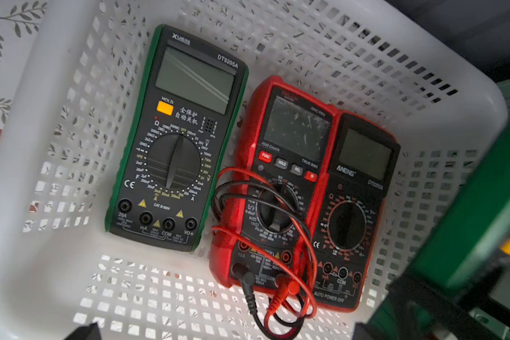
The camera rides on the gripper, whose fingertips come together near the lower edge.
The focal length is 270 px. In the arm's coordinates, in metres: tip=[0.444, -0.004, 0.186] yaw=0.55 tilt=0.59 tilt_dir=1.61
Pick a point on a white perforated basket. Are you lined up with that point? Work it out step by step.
White perforated basket: at (39, 180)
Going straight down, the gripper lands at: (168, 251)
Offset right in the picture ≈ -0.079 m
Offset up in the picture ≈ 0.055 m
Picture right, in the arm's axes = (cos(yaw), sin(yaw)) = (cos(0.55), sin(0.55)) = (0.853, 0.523)
Picture up, in the arm's axes = (-sin(yaw), cos(yaw)) = (-0.523, 0.853)
Move = offset right × picture right + offset up × picture up = -0.079 × (0.853, 0.523) + 0.055 × (-0.523, 0.853) = (-0.096, 0.006) m
New position = tip + move = (0.444, -0.004) + (-0.096, 0.006) = (0.348, 0.002) m
Length of the move = √((-0.096)² + 0.006²) = 0.096 m
Lined up (within 0.02 m)? 0.096 ≥ 0.02, so no
